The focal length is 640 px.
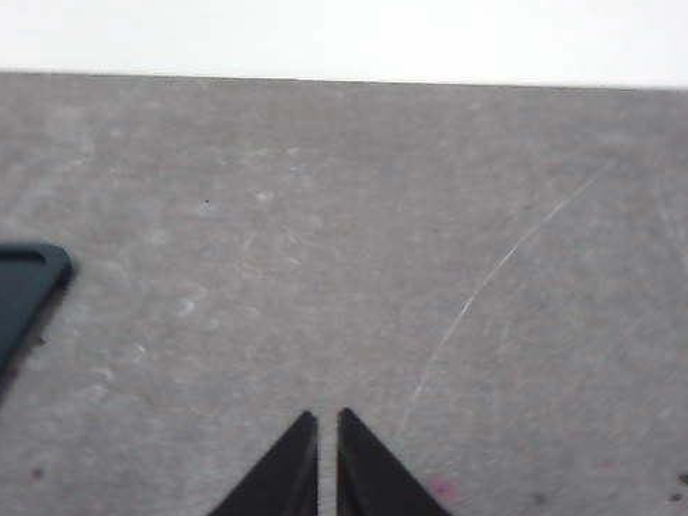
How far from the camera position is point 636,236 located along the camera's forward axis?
1.437ft

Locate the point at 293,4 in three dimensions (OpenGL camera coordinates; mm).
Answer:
(-53, 264, -677)

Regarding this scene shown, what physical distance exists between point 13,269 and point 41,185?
0.123m

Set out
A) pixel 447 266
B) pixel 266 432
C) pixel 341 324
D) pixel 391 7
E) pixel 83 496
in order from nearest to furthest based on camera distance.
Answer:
pixel 83 496 < pixel 266 432 < pixel 341 324 < pixel 447 266 < pixel 391 7

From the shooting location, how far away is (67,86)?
670 millimetres

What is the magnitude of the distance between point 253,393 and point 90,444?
0.073 metres

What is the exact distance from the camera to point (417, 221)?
0.447m

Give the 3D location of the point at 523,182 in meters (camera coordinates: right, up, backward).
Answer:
(0.140, 0.059, -0.507)

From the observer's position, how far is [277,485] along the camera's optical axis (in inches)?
3.55

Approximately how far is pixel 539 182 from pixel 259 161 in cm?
22.3

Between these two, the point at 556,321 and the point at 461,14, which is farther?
the point at 461,14

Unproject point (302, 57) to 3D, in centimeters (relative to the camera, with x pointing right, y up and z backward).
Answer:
(-4.6, 21.8, -70.5)

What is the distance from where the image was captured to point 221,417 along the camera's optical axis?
0.283 metres

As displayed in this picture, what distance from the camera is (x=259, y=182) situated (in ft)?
1.607

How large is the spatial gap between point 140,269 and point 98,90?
355 mm

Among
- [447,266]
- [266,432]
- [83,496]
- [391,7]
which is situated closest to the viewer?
[83,496]

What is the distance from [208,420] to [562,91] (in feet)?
1.915

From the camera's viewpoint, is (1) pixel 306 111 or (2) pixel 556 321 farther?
(1) pixel 306 111

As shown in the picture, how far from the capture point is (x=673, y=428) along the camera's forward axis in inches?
11.38

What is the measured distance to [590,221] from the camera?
456mm

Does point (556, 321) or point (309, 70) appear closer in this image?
point (556, 321)

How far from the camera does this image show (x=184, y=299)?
357 mm

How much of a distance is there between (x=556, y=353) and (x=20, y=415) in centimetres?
25.7
